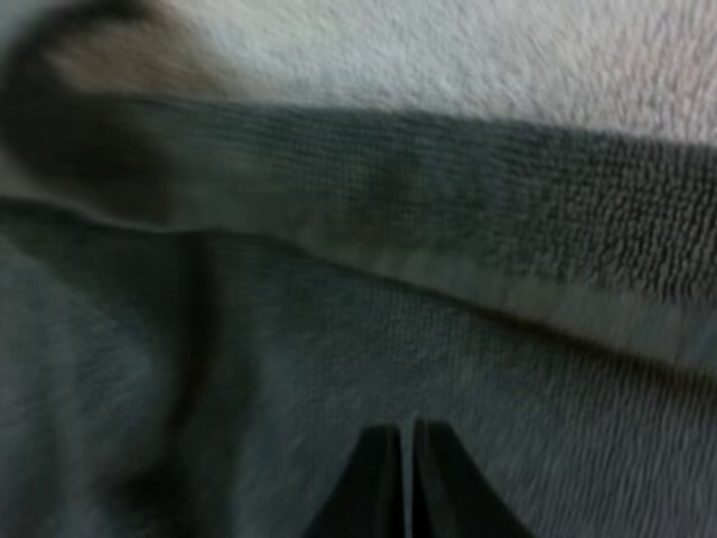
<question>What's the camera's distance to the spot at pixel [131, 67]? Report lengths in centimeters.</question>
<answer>17.5 cm.</answer>
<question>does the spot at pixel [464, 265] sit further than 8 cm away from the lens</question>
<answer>Yes.</answer>
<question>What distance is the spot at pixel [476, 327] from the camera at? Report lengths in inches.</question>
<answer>6.6 in.</answer>
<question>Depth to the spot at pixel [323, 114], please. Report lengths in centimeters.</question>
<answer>16.6 cm.</answer>
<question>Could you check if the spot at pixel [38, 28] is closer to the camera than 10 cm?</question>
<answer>No.</answer>
